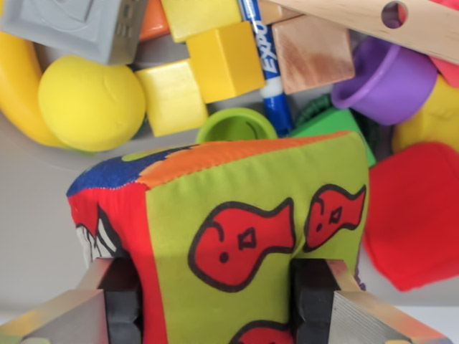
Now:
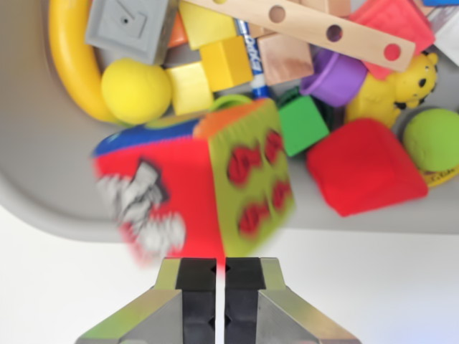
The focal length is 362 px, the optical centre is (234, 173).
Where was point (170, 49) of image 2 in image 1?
[143, 41]
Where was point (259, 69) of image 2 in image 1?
[274, 70]
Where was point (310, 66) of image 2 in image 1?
[349, 66]
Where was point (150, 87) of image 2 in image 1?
[111, 99]
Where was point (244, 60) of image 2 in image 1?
[252, 57]
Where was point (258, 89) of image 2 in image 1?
[272, 99]
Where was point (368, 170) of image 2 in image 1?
[442, 225]
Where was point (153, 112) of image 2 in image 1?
[116, 135]
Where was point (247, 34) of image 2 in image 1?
[256, 18]
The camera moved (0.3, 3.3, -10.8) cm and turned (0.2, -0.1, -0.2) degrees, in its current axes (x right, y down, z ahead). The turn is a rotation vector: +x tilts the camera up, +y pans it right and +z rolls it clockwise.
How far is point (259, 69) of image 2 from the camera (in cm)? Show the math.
In image 1: (274, 70)
Lens distortion: small
Corrected for the turn = (274, 70) rotated by (-0.2, 0.1, 0.2) degrees = (275, 71)
Parallax in x = 275 - 259 = 16 px
Pixels from centre = 275 - 234 = 41 px
Depth = (focal length · move right - pixels from centre · move ahead) / parallax = (362 · 0.3 - 41 · (-10.8)) / 16 = (108.6 - (-442.8)) / 16 = 551.4 / 16 = 34.5 cm
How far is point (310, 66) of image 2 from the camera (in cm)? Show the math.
In image 1: (349, 66)
Lens distortion: small
Corrected for the turn = (349, 66) rotated by (-0.2, 0.1, 0.2) degrees = (350, 68)
Parallax in x = 350 - 310 = 40 px
Pixels from centre = 350 - 234 = 116 px
Depth = (focal length · move right - pixels from centre · move ahead) / parallax = (362 · 0.3 - 116 · (-10.8)) / 40 = (108.6 - (-1252.8)) / 40 = 1361.4 / 40 = 34.0 cm
